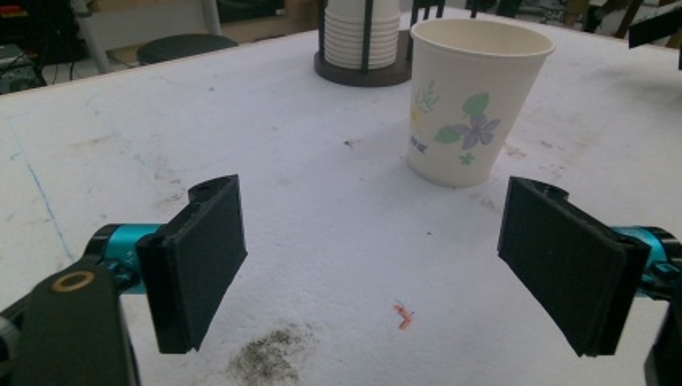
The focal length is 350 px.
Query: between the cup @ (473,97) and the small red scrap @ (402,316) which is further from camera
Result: cup
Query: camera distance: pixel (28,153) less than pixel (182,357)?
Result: no
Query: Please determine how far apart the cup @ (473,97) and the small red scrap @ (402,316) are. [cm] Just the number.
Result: 11.1
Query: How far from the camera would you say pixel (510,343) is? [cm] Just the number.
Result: 13.3
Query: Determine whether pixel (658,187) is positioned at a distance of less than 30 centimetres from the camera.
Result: yes
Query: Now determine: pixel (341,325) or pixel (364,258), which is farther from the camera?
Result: pixel (364,258)
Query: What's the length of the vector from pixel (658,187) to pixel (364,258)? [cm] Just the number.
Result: 19.8
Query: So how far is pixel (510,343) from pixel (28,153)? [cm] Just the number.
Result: 29.9
